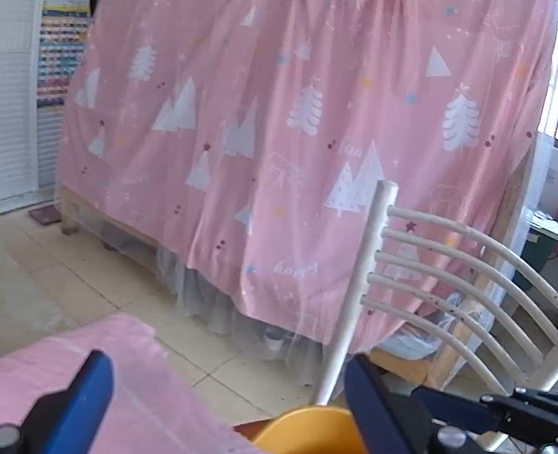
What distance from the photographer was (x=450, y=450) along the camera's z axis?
0.223ft

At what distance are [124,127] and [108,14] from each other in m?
0.646

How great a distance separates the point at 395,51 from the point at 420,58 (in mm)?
79

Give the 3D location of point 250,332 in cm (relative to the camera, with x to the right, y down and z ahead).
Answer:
(-10.0, 37.8, 135.9)

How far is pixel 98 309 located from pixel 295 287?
81.7 cm

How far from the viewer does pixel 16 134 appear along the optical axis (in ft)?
6.410

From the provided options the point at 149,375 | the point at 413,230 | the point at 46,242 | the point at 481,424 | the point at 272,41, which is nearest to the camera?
the point at 481,424

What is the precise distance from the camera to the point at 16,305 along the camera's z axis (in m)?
1.298

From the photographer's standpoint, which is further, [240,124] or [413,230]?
[240,124]

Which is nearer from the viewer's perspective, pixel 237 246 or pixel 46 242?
pixel 237 246

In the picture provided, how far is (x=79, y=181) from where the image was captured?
1.707 m

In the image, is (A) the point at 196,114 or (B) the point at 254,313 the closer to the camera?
(B) the point at 254,313

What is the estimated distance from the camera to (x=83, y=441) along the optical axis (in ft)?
0.256

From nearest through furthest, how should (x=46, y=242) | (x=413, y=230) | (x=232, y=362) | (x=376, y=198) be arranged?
1. (x=376, y=198)
2. (x=413, y=230)
3. (x=232, y=362)
4. (x=46, y=242)

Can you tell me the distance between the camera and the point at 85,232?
196.0cm

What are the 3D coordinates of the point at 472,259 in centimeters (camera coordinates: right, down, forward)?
(26.3, 3.7, 47.6)

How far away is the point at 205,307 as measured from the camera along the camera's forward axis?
56.23 inches

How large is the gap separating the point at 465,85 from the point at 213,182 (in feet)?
2.954

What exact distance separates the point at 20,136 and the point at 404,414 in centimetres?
257.7

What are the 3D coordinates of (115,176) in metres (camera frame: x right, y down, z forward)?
(-0.706, -0.232, 1.585)

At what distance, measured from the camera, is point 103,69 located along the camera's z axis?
5.207 ft

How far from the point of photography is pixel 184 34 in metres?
1.386

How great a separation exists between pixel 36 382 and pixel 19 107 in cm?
237.1
